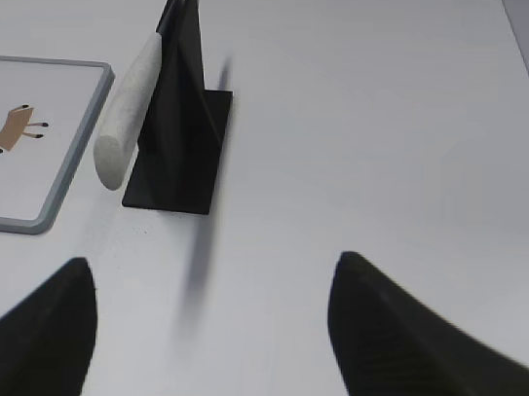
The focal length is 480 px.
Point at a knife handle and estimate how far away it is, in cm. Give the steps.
Location: (125, 114)
Opposite edges: (109, 103), (145, 115)
Apparent span = √((145 - 109)² + (115 - 103)²) = 38 px
Real span ≈ 2.4 cm
Distance from the camera = focal length × real span / apparent span = 480 × 2.4 / 38 = 30.3 cm
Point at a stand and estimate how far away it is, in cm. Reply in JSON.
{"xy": [182, 124], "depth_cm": 41.6}
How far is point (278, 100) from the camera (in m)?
0.495
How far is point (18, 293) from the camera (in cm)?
38.0
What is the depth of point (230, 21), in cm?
57.6
